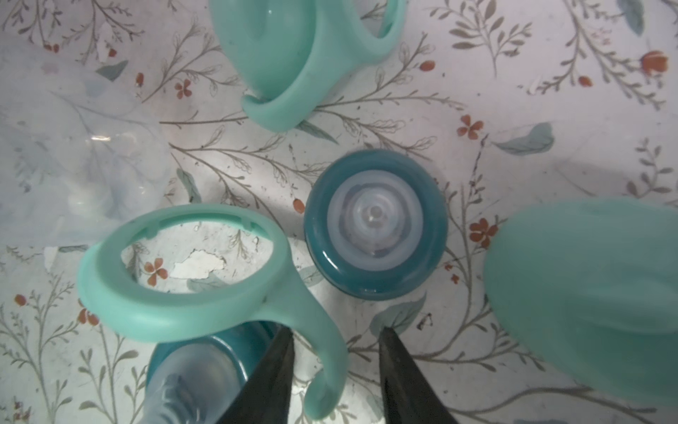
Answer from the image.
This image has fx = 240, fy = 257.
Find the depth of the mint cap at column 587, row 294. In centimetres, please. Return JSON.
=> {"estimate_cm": 7.2}
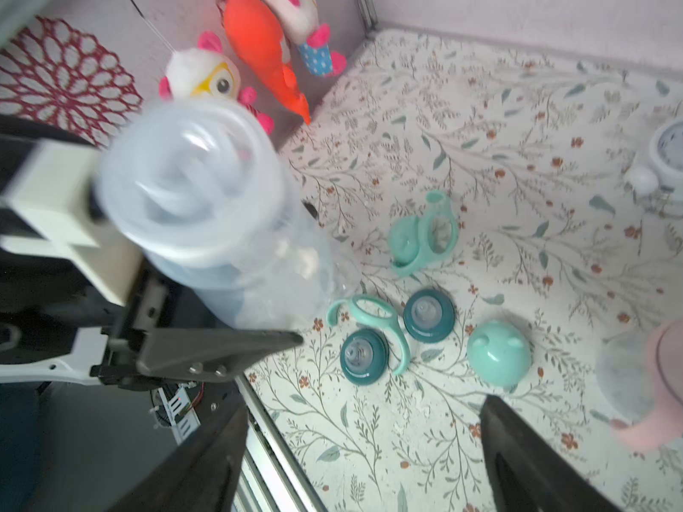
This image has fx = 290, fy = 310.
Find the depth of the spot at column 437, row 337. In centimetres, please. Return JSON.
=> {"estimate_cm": 35.9}
